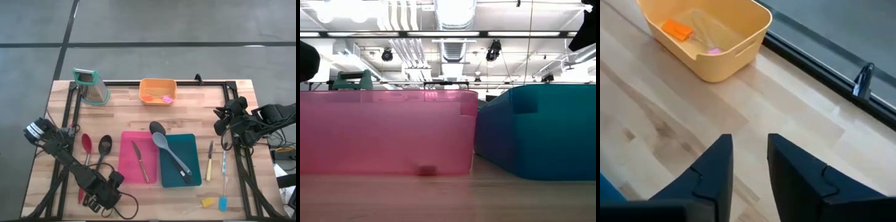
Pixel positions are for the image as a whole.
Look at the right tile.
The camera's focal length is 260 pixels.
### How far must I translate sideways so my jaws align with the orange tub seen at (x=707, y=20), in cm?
5.4 centimeters left, more or less.

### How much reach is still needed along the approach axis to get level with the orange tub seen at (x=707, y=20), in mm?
The orange tub seen at (x=707, y=20) is 432 millimeters ahead.

